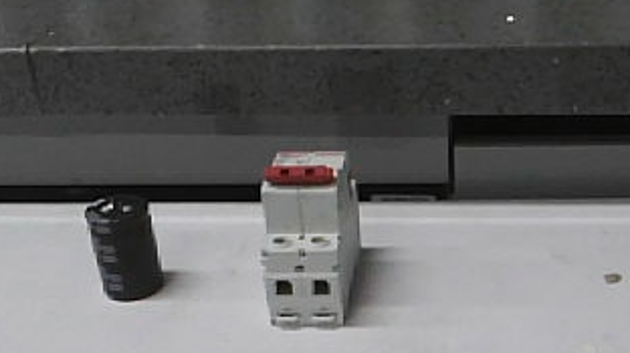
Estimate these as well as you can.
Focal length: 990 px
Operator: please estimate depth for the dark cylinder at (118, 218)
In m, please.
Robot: 0.476 meters
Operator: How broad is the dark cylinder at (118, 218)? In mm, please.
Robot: 27 millimeters
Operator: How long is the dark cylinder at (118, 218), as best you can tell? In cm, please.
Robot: 5.3 centimeters
